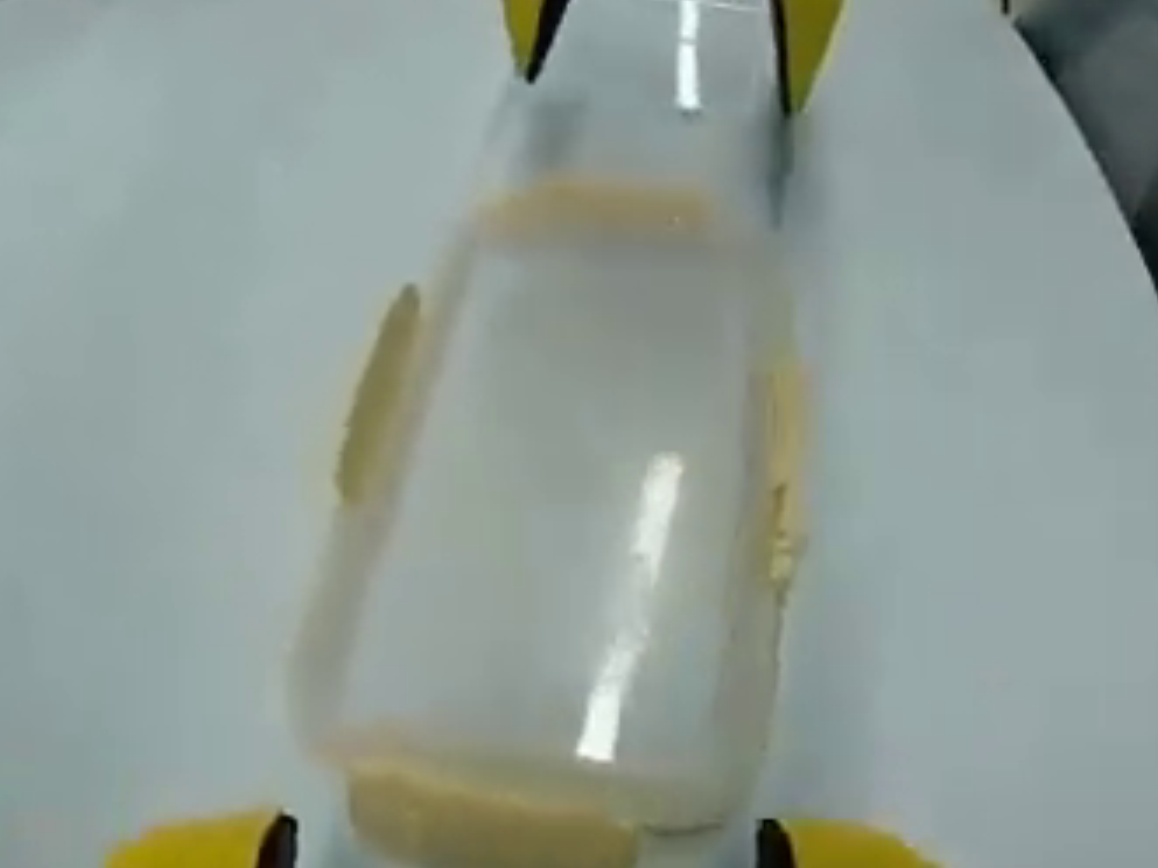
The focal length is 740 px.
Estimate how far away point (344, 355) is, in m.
0.217
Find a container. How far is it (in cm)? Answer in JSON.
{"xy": [533, 663], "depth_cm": 16.9}
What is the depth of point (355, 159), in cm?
26.5
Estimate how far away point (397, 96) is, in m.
0.285
